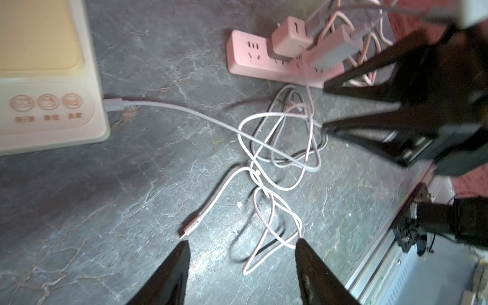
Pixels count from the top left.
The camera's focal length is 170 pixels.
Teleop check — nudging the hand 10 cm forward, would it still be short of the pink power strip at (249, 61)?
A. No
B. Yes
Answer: B. Yes
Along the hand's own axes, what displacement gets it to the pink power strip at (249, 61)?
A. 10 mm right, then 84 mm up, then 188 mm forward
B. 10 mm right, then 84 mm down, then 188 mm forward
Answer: A. 10 mm right, then 84 mm up, then 188 mm forward
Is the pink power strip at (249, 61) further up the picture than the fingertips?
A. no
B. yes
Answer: B. yes
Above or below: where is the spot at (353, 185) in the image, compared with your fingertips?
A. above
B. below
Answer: A. above
